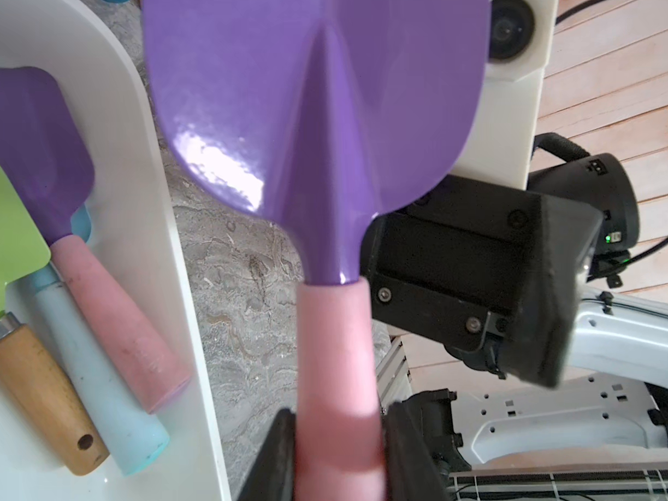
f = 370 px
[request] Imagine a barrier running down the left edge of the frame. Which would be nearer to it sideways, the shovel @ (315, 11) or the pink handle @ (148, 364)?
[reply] the pink handle
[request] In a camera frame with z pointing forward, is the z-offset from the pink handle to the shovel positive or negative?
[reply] negative
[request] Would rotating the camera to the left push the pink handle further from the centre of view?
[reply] no
